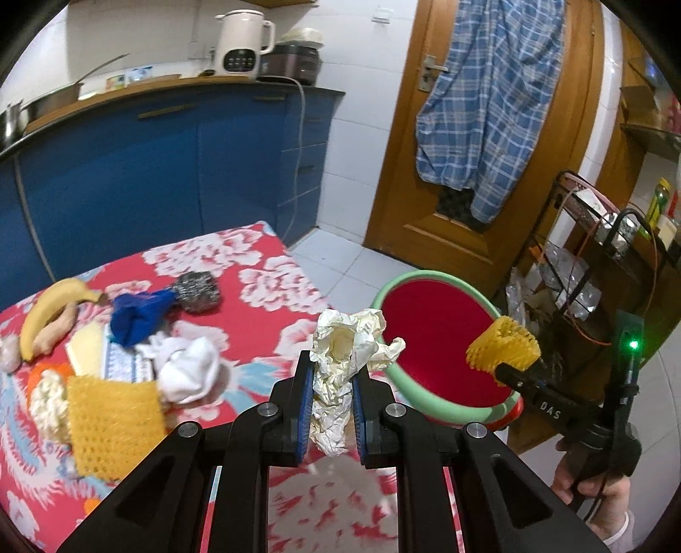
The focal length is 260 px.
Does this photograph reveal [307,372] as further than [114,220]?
No

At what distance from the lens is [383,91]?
0.902 m

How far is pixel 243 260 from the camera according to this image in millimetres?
333

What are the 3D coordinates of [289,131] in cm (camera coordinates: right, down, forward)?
(-17.1, -59.9, 84.8)

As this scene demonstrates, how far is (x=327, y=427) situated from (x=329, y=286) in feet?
3.455

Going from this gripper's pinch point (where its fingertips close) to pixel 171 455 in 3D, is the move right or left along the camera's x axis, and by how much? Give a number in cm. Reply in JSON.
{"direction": "left", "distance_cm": 4.5}

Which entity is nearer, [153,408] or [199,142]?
[153,408]

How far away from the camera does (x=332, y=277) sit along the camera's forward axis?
119.3 centimetres

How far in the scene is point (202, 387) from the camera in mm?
174

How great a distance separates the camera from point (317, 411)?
0.343 feet

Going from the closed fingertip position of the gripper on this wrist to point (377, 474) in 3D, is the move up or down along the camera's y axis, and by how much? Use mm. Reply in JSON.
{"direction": "down", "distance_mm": 108}

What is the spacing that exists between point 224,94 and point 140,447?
0.761 metres

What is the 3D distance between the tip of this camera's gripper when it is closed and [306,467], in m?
0.106

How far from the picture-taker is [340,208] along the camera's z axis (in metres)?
1.358

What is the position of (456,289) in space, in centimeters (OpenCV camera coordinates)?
(20.0, -0.3, 40.3)

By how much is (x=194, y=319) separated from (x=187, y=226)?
0.525 m

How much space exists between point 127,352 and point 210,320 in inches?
3.84

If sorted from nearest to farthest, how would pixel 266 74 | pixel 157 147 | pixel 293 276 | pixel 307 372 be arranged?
pixel 307 372, pixel 293 276, pixel 157 147, pixel 266 74

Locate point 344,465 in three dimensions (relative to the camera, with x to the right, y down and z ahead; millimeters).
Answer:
(7, 134, 171)

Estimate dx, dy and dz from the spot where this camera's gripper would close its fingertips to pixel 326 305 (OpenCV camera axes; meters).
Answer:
(-0.010, -0.019, 0.167)

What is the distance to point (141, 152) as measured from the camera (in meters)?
0.402

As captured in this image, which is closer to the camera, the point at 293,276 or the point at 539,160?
the point at 293,276

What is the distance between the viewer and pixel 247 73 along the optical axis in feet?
1.991

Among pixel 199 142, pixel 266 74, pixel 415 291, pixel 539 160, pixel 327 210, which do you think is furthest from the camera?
pixel 327 210

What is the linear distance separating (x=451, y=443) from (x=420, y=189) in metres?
1.196

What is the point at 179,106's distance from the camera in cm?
41.8

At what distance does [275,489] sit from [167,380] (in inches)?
4.52
